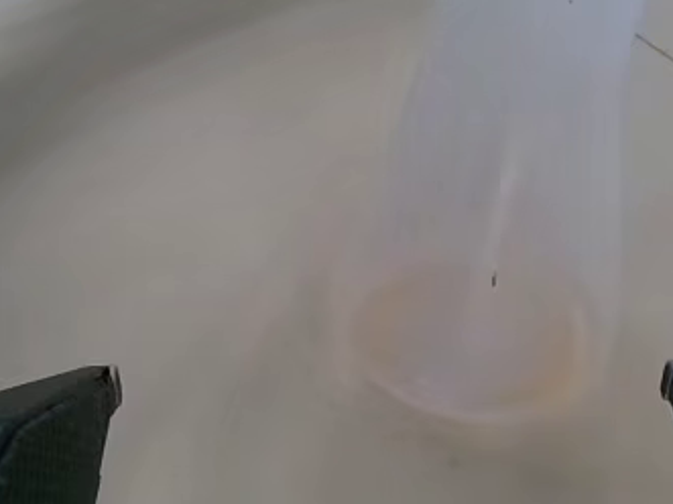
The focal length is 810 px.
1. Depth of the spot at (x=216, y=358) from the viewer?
24.5 cm.
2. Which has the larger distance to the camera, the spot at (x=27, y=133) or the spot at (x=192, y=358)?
The spot at (x=27, y=133).
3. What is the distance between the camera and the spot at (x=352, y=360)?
24.7 cm.
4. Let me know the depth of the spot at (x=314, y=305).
26.5 cm.
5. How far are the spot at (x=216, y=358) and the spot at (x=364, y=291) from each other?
5.7 cm.
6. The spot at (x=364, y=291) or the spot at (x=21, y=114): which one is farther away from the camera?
The spot at (x=21, y=114).
